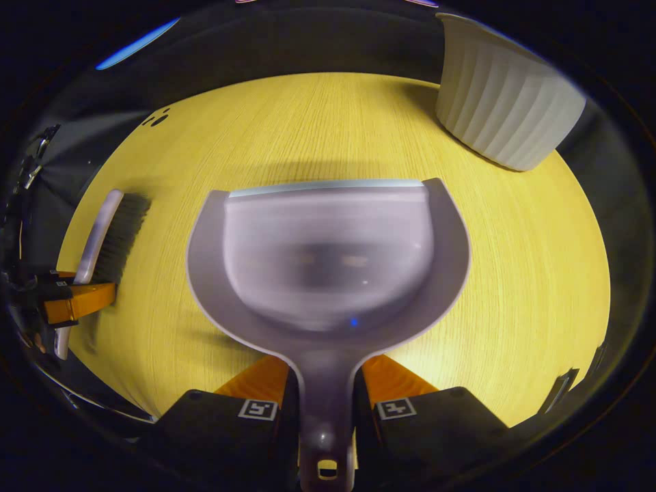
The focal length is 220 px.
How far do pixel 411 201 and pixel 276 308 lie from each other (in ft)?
0.456

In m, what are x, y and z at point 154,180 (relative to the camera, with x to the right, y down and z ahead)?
(-0.225, -0.100, 0.205)

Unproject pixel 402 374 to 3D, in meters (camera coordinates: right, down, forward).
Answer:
(0.040, 0.076, 0.092)

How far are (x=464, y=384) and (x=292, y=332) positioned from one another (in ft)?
0.486

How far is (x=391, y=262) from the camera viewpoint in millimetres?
156

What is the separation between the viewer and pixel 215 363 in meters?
0.131

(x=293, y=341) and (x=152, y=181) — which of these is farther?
(x=152, y=181)

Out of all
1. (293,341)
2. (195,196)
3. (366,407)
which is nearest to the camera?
(366,407)

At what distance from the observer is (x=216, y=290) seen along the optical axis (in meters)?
0.137

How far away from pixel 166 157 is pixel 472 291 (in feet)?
1.302

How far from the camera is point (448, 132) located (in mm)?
232

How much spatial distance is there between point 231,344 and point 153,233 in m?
0.153

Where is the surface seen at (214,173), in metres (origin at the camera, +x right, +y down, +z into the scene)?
(-0.124, -0.091, 0.206)

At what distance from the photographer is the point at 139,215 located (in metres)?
0.185

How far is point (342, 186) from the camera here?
163 millimetres

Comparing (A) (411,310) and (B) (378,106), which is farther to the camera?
(B) (378,106)

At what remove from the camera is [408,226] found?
0.161 meters

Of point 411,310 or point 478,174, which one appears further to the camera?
point 478,174

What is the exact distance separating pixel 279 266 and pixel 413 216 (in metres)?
0.113

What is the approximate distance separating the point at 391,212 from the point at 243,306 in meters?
0.138

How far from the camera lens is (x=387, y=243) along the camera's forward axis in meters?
0.160

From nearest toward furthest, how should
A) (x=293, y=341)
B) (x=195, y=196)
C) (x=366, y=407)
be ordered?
(x=366, y=407) → (x=293, y=341) → (x=195, y=196)

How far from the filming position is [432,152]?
0.213m
